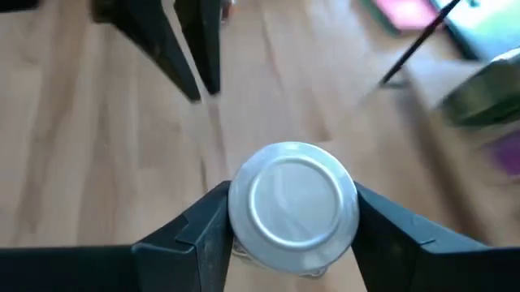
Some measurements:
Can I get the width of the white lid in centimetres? 4.2
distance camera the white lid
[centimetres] 8.2
